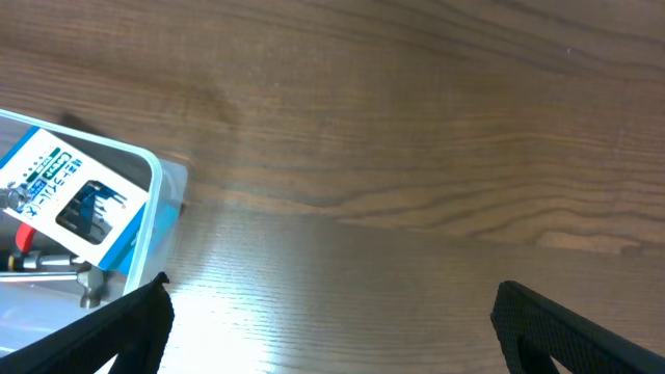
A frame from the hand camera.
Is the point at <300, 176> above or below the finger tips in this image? In the image, the point at <300, 176> is above the finger tips.
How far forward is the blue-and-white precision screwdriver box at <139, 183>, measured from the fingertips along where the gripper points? The fingertips would draw level with the blue-and-white precision screwdriver box at <139, 183> after a forward move of 0.243 m.
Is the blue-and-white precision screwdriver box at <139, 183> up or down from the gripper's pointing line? To aim directly at the blue-and-white precision screwdriver box at <139, 183>, the end effector must shift, in its own frame, down.
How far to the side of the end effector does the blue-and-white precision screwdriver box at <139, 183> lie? The lateral offset of the blue-and-white precision screwdriver box at <139, 183> from the gripper fingertips is 0.198 m to the left.
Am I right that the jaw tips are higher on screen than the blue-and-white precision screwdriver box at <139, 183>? No.
